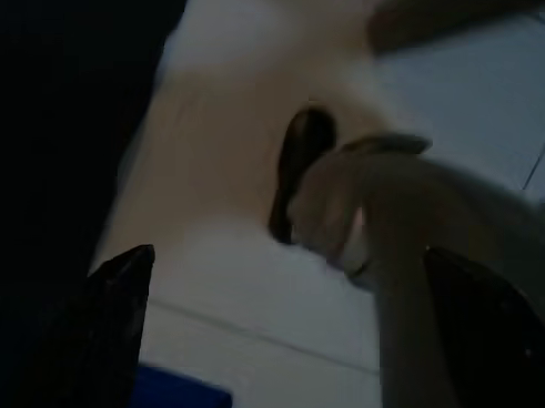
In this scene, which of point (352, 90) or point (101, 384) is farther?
point (352, 90)

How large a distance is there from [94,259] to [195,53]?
275mm

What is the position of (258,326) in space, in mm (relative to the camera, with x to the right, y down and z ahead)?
(-21, 177, 651)

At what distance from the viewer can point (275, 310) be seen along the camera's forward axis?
653 millimetres

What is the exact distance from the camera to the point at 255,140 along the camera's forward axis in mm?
576

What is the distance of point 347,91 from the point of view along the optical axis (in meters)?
0.58

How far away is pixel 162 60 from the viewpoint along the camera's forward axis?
0.52m

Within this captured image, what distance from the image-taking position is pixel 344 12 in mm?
554

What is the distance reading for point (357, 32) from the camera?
562 mm

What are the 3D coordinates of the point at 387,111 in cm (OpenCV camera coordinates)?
(14.9, -12.0, 59.2)

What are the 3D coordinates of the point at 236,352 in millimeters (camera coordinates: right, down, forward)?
(-52, 214, 651)

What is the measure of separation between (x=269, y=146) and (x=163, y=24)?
19.0cm

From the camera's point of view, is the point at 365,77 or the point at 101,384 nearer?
the point at 101,384

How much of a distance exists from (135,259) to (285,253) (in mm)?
542

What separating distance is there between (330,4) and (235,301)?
40.7 cm

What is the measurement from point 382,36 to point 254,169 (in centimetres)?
23.1

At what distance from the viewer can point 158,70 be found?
51.7 cm

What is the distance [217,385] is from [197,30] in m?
0.48

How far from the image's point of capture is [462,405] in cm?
9.3

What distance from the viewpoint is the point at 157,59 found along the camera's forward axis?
0.51 meters
